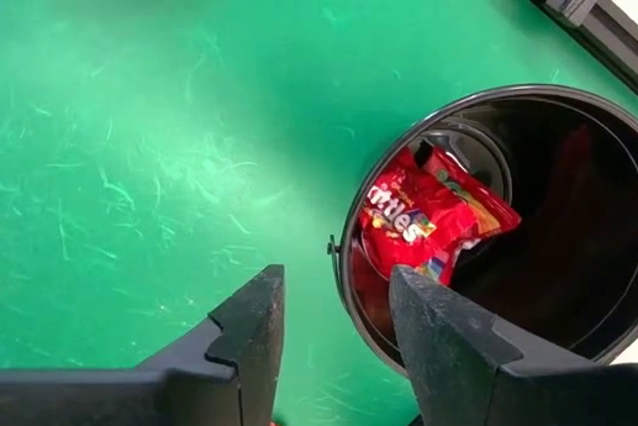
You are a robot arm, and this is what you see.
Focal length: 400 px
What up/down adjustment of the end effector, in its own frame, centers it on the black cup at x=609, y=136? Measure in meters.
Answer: 0.029 up
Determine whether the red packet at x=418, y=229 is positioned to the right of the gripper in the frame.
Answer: yes
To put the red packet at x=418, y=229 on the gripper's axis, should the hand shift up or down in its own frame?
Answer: down
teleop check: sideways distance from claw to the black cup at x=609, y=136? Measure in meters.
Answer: 0.119 to the right
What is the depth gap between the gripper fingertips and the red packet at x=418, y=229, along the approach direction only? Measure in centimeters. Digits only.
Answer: 12.8
